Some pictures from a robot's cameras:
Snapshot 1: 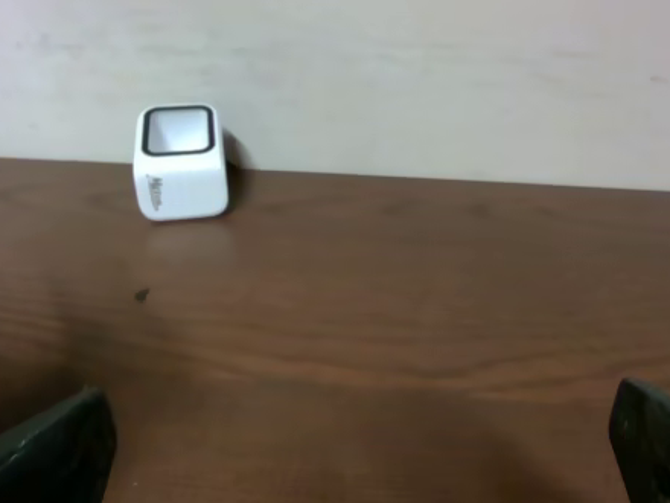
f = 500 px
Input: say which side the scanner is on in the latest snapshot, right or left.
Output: left
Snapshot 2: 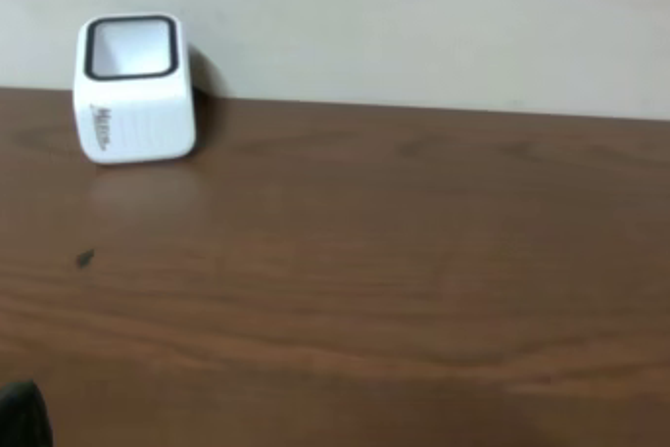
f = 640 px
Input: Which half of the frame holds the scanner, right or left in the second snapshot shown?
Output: left
